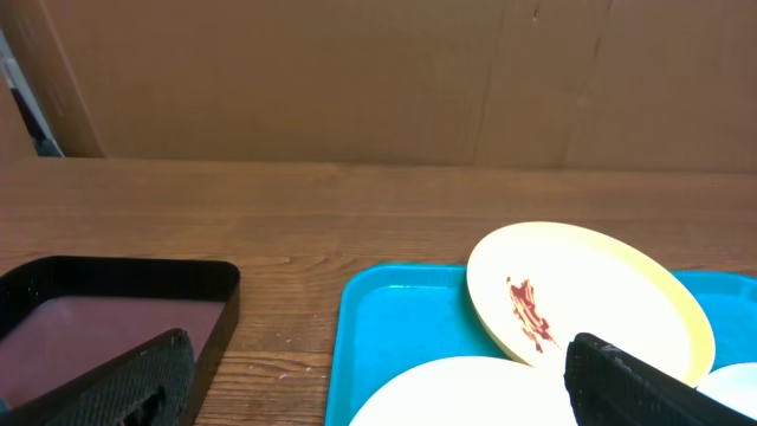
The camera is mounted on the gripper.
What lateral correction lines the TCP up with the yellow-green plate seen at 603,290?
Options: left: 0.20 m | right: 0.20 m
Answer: right: 0.20 m
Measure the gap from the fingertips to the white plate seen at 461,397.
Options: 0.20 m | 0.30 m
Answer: 0.20 m
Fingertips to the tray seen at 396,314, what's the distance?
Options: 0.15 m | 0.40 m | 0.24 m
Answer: 0.24 m
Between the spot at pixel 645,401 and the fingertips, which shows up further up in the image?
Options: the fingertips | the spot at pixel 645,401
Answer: the fingertips
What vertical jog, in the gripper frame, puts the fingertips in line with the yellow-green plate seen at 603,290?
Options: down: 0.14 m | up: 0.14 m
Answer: down: 0.14 m
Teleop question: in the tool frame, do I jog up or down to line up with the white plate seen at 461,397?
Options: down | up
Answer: down
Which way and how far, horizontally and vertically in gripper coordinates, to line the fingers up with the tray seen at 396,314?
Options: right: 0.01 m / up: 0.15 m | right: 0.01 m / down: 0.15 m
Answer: right: 0.01 m / down: 0.15 m
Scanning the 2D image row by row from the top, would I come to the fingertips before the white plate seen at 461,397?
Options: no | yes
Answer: yes
